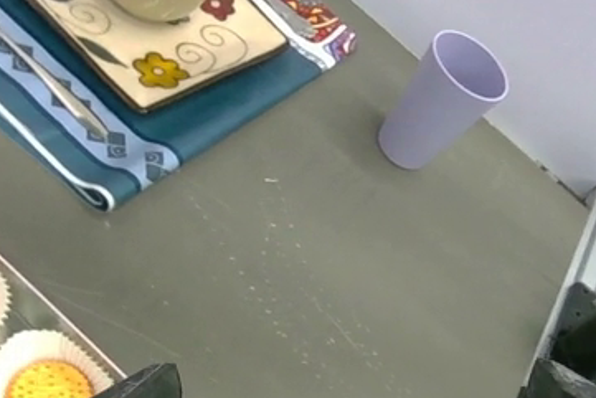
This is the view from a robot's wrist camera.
Which sideways error, left or right from the camera's view, does the gripper have when the orange cookie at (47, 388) is the reference?

right

A person stands in front of the camera, facing it. Which of their hands, left or right, is nearer to the orange cookie?

right

